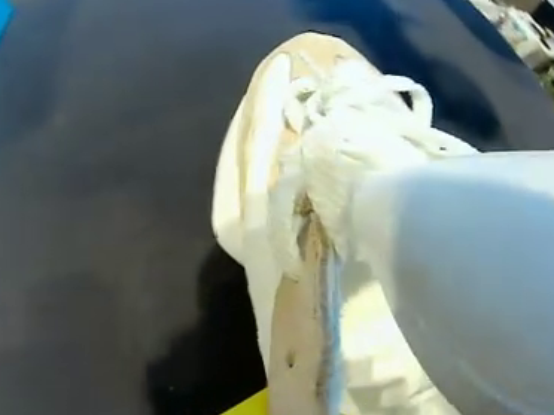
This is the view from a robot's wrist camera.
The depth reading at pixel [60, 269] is 170 millimeters.
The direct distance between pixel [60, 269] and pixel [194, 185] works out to 107 millimeters.
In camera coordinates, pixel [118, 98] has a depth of 217 millimeters.
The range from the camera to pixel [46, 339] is 153 millimeters.
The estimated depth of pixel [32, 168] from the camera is 197 millimeters.
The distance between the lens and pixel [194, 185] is 191 millimeters.
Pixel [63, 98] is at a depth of 221 millimeters.
